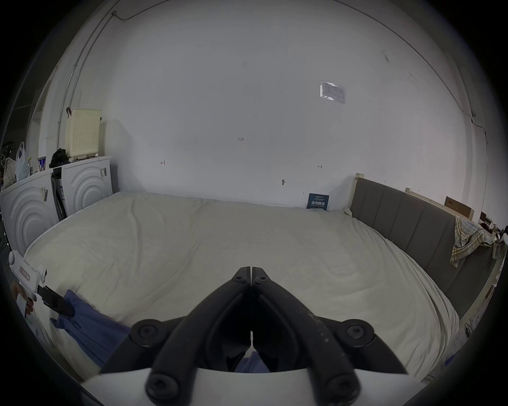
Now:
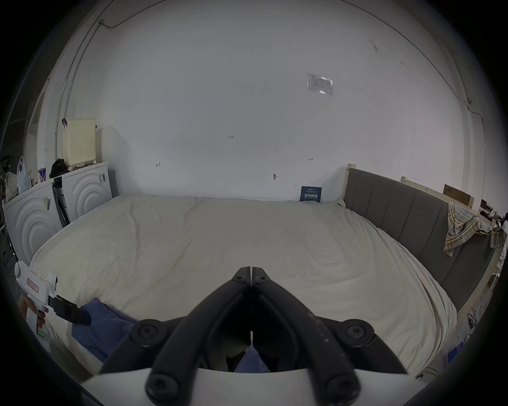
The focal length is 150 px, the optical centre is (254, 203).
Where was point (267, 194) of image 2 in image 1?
[274, 199]
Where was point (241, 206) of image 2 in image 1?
[248, 210]
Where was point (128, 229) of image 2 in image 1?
[129, 229]
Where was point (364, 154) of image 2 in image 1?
[372, 164]
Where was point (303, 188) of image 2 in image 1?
[311, 195]
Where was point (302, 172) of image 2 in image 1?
[311, 179]
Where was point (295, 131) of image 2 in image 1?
[306, 137]
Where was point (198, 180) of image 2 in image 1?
[204, 181]
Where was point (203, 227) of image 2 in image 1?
[211, 232]
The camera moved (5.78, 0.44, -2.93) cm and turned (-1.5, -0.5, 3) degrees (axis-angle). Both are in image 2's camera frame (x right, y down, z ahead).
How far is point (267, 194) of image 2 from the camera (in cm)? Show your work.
Same point in image 1: (274, 199)
Lens distortion: small
Corrected for the turn = (274, 199) rotated by (1.5, 0.5, -3) degrees = (275, 194)
Disparity in x = 275 - 267 = 8 px, too small to triangulate
Depth by eye ~ 116.2 cm
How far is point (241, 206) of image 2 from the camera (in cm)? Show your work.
Same point in image 1: (248, 210)
Lens distortion: small
Corrected for the turn = (248, 210) rotated by (1.5, 0.5, -3) degrees = (250, 206)
Disparity in x = 250 - 241 = 9 px, too small to triangulate
Depth by eye ~ 96.2 cm
